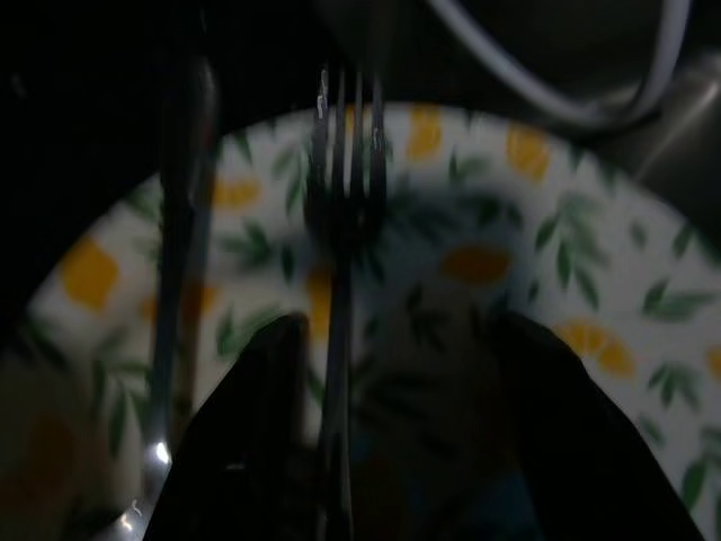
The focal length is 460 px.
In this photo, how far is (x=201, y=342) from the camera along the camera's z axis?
110 millimetres

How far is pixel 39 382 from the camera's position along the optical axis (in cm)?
10.0

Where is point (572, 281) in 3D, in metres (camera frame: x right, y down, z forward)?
(0.053, 0.003, 0.117)

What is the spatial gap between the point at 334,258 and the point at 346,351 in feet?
0.079

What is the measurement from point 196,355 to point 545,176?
0.101 meters

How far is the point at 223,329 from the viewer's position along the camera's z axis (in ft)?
0.369

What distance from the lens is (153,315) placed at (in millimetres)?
110

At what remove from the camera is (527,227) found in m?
0.121

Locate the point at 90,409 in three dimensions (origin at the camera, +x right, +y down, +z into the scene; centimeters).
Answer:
(-6.1, 3.1, 10.2)

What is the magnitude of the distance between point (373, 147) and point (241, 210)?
0.127 ft

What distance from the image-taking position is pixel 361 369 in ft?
0.355

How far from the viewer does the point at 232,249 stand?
11.8 centimetres

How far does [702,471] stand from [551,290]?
5.1 centimetres

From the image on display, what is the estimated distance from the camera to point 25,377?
0.099 meters

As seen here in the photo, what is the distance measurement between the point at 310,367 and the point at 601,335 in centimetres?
7.2

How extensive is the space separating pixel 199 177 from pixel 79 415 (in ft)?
0.205

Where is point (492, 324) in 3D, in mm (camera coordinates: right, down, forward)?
(32, 13, 112)

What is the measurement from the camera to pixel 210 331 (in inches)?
4.40
